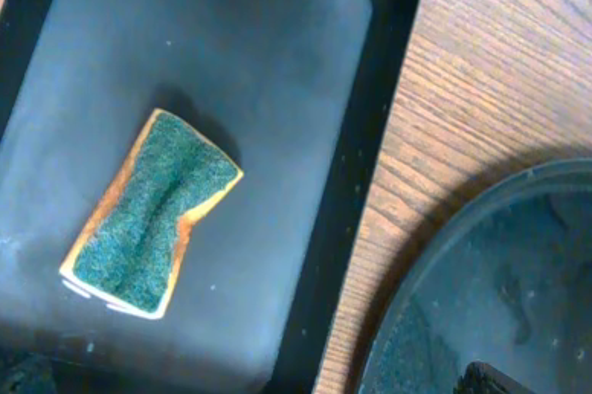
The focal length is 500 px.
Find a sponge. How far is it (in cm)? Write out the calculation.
Pixel: (177, 177)
Edges: (105, 301), (201, 134)
Size in the image = √((201 − 105)² + (301 − 134)²) = 193 px
Physical size ≈ 9.1 cm
Depth = focal length × physical size / size in the image = 500 × 9.1 / 193 = 23.6 cm
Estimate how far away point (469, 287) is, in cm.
31.6
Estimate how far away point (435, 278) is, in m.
0.31
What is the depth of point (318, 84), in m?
0.29
